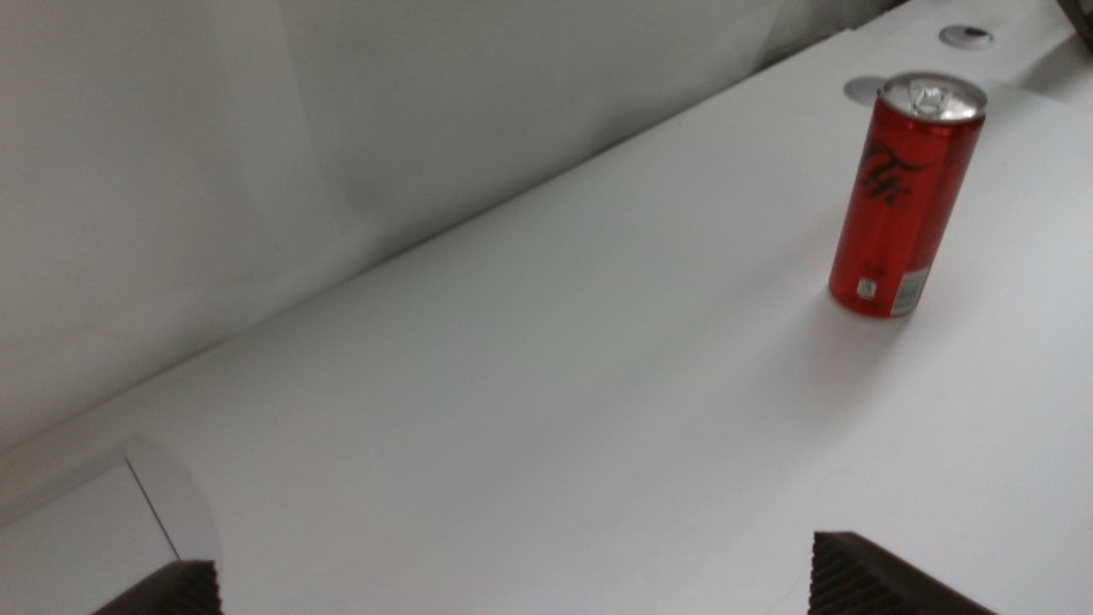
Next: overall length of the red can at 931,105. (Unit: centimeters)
Approximately 13.8 centimeters
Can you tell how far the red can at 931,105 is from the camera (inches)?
Approximately 15.4 inches
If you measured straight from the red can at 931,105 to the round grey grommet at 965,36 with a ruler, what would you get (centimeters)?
Approximately 44.9 centimeters
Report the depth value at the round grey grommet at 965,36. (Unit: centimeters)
Approximately 75.3 centimeters
